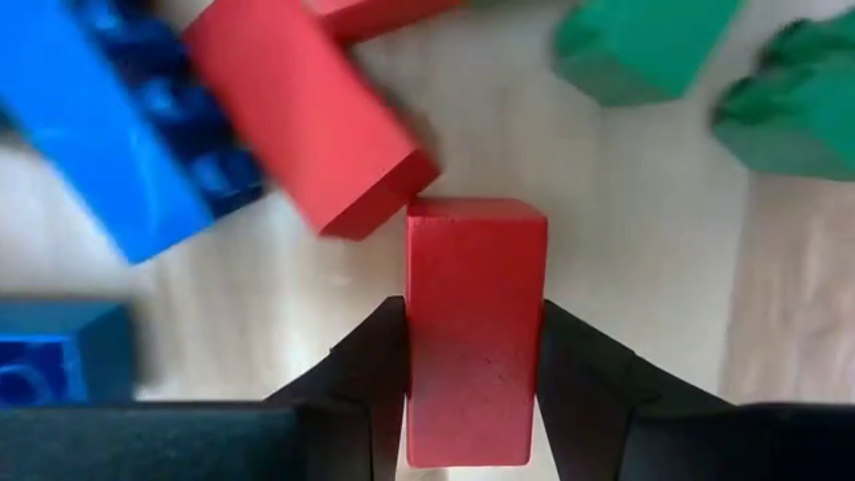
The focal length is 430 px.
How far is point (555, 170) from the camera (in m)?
0.115
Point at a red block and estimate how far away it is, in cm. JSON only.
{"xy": [476, 238], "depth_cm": 8.6}
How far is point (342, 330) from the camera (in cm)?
12.4
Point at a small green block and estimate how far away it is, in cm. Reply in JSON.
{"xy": [633, 46], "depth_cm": 8.1}
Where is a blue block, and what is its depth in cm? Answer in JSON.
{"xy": [104, 100], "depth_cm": 7.8}
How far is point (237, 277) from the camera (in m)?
0.118
